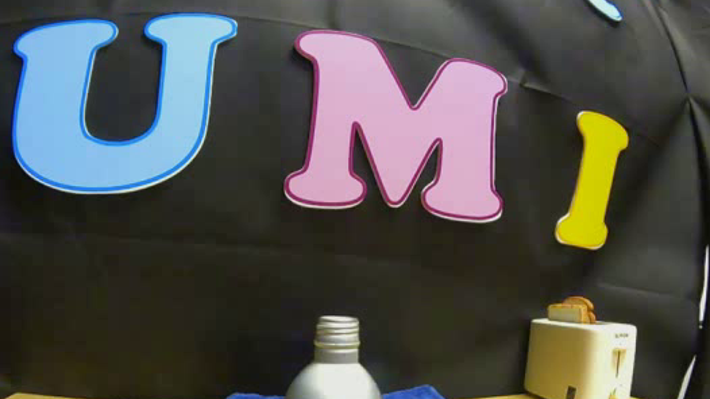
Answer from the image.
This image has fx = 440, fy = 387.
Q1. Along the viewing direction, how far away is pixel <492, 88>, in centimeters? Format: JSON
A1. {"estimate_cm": 70.4}

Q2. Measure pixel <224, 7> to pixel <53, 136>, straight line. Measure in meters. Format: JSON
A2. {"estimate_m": 0.339}

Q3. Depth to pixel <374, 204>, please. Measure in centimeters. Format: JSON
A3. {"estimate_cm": 62.5}

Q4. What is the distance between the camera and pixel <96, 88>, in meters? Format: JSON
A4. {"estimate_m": 0.524}

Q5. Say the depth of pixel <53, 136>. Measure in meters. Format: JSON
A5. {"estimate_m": 0.494}

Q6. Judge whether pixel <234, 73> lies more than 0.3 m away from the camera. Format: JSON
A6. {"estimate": true}

